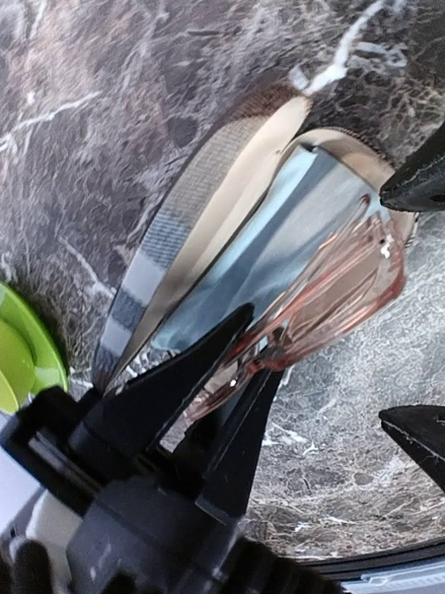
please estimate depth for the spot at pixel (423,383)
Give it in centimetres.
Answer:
about 16.5 centimeters
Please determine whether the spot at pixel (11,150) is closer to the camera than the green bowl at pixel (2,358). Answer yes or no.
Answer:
yes
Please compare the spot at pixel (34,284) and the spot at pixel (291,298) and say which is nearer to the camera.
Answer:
the spot at pixel (291,298)
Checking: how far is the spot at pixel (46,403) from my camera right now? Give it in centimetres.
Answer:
about 11.0 centimeters
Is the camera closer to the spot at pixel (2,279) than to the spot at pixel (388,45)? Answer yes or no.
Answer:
no
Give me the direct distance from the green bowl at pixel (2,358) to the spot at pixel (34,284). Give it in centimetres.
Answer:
about 7.6 centimeters
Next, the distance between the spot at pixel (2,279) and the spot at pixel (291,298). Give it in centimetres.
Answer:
about 28.5 centimeters
